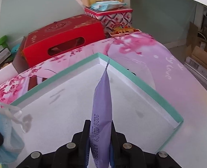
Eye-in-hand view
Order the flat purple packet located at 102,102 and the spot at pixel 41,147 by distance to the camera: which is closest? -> Pretty sure it's the flat purple packet located at 102,102.
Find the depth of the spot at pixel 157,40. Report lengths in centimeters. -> It's roughly 99.1 centimeters from the lens.
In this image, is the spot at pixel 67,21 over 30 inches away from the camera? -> No.
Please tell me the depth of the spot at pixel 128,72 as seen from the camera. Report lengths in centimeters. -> I'd say 21.8 centimeters.
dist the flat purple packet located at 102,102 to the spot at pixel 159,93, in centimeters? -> Somewhere around 16.6 centimeters.
